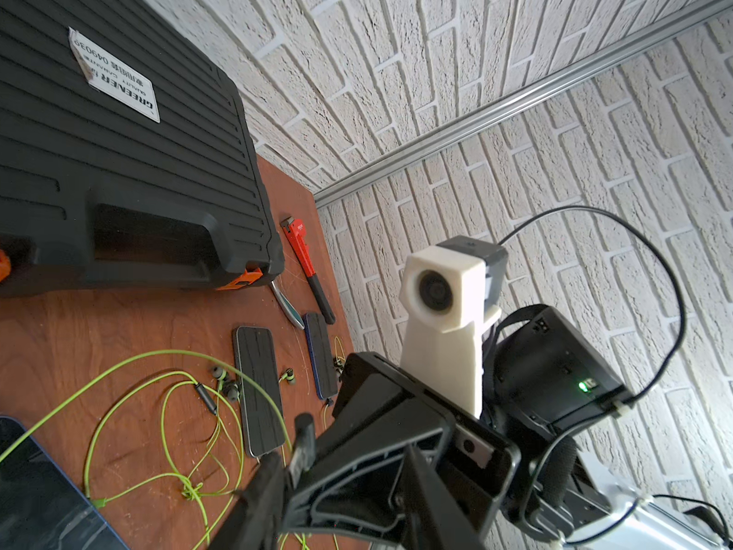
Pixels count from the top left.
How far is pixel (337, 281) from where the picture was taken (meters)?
0.847m

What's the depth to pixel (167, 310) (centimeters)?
30.3cm

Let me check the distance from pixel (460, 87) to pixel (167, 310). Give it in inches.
25.5in

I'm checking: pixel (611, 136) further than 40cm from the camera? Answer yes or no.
yes

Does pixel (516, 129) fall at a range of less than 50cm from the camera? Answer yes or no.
no

